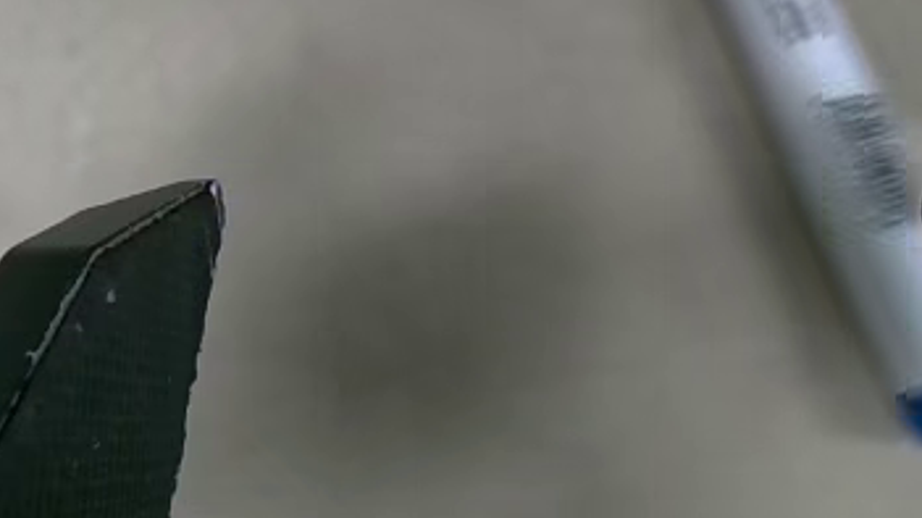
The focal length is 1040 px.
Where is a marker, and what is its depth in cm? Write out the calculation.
Position in the image: (789, 32)
Endpoints: (743, 67), (848, 20)
Size in pixels = sqrt((848 - 743)**2 + (67 - 20)**2) = 115 px
Real size ~ 1.6 cm
Depth = focal length * real size / size in pixels = 1040 * 1.6 / 115 = 14.5 cm
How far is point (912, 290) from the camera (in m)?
0.128
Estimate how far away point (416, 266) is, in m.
0.149
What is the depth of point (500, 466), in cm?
13.5
